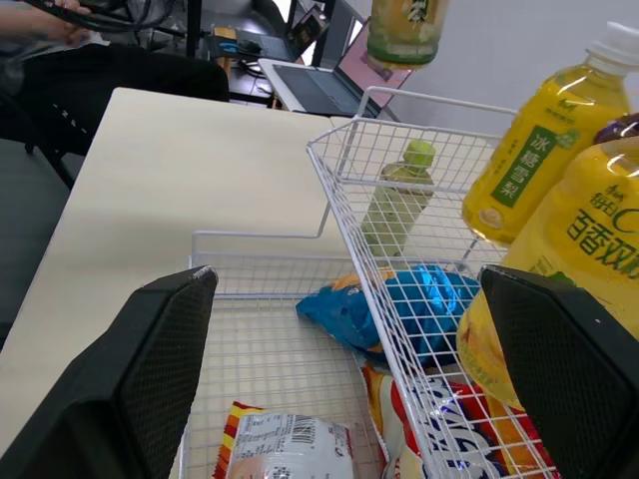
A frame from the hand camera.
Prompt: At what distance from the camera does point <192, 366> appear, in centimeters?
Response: Roughly 8.3 cm.

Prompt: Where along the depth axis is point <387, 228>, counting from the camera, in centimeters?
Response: The depth is 42.5 cm.

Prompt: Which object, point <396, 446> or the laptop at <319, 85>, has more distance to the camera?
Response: The farther one is the laptop at <319, 85>.

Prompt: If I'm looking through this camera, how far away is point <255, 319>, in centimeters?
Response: Around 36.2 cm.

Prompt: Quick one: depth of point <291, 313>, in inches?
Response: The camera is 14.8 in from point <291, 313>.

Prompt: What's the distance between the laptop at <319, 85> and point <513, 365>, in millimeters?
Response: The distance is about 1234 mm.

